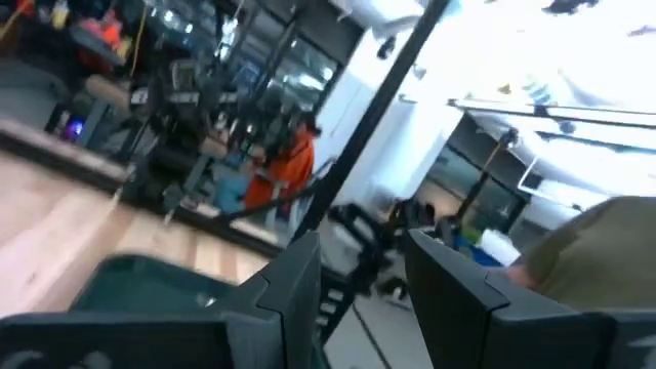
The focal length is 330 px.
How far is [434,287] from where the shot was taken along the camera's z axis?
8.2 centimetres

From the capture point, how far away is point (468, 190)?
5.08m

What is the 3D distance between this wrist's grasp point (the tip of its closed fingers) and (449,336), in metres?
0.04

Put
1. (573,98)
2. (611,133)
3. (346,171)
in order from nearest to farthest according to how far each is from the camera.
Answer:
(346,171), (573,98), (611,133)

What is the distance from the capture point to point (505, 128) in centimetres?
491.2

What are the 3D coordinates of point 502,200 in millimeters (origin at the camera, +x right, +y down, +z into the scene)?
(2649, 188, 5093)

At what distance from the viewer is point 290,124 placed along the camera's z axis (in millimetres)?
2193

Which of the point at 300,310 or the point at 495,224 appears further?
the point at 495,224

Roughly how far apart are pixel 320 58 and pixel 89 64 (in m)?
2.71

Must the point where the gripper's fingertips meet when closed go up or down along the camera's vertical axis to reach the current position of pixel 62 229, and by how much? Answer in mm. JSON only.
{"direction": "down", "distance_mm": 44}

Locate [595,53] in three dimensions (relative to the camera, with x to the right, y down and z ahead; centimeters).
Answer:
(224.4, -114.3, 278.9)

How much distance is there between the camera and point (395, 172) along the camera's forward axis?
4804 mm

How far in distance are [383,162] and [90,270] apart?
4.51 meters

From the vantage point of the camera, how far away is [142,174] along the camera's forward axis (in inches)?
27.68

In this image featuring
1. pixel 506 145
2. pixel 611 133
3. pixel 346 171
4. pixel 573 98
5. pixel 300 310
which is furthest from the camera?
pixel 506 145

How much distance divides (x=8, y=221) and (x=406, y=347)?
3187 millimetres

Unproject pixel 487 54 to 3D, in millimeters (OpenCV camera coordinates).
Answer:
(1769, -1509, 3727)

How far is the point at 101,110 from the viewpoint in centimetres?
169.1

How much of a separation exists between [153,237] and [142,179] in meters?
0.14

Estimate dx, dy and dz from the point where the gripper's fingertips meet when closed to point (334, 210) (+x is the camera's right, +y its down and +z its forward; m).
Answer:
(0.002, 0.055, 0.995)

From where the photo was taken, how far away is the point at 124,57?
3782 mm

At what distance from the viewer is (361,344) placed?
2.71 m

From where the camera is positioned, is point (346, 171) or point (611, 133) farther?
point (611, 133)

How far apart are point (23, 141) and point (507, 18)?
3.69 metres

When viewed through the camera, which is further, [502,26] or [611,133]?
[611,133]

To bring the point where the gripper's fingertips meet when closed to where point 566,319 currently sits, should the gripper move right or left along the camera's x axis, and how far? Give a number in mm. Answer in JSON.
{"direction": "right", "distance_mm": 20}

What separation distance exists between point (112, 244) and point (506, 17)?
3.70 m
